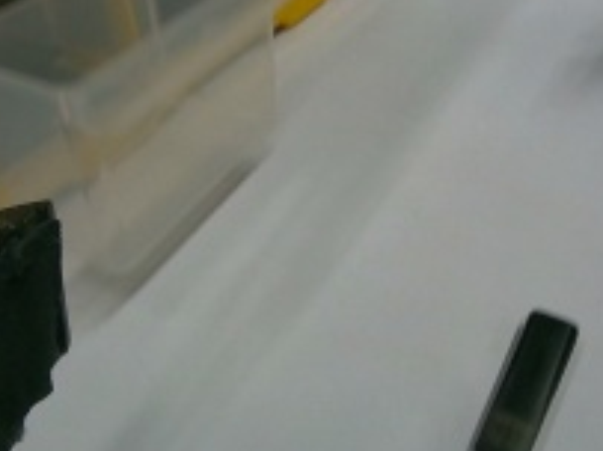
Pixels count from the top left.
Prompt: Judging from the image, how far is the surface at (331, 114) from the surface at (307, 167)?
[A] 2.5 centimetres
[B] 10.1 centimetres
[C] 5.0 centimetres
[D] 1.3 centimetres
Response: [C] 5.0 centimetres

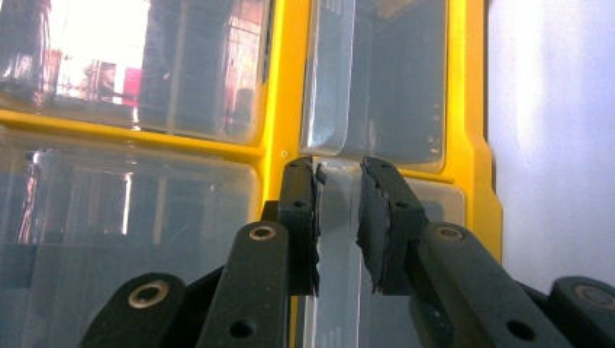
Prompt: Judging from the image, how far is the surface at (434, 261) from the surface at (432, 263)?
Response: 0.1 centimetres

